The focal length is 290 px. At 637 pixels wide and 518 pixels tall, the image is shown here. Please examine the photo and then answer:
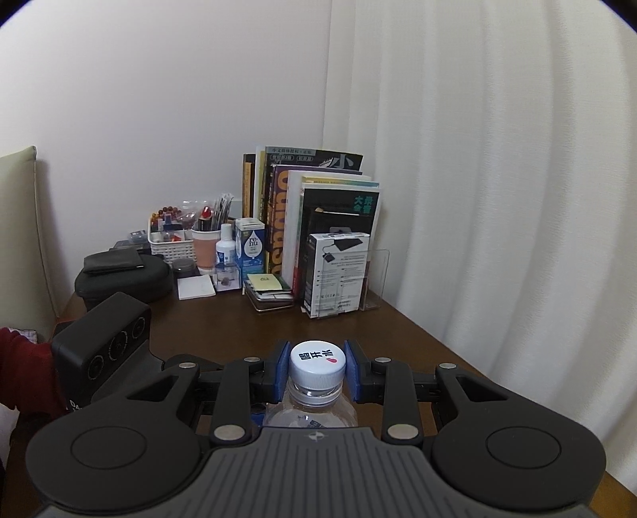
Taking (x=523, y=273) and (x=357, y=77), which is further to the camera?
(x=357, y=77)

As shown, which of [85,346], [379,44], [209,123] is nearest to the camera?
[85,346]

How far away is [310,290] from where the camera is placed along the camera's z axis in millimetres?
519

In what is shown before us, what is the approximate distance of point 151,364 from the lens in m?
0.213

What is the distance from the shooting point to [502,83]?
323 mm

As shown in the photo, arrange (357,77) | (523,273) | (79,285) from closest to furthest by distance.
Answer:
1. (523,273)
2. (79,285)
3. (357,77)

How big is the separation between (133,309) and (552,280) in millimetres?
487

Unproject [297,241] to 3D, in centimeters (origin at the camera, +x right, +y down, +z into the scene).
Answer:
(-3.5, -6.3, 55.4)

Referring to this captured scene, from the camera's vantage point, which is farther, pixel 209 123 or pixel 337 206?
pixel 209 123

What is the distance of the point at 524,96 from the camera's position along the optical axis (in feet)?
1.006

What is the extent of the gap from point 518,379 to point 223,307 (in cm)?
54.1

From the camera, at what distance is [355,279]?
21.19 inches

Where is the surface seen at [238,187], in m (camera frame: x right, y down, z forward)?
(-0.227, -0.256, 0.824)

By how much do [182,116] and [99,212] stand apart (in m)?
0.367

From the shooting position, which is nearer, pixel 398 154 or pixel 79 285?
pixel 79 285

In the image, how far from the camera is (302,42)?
71.9 centimetres

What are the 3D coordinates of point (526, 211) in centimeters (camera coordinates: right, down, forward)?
(31.6, -9.6, 36.1)

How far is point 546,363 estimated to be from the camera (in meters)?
0.338

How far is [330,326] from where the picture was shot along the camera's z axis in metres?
0.528

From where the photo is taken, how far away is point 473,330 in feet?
1.526

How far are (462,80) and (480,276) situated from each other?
1.135 feet

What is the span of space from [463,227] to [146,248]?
2.345 ft

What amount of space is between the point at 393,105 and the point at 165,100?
60.8cm
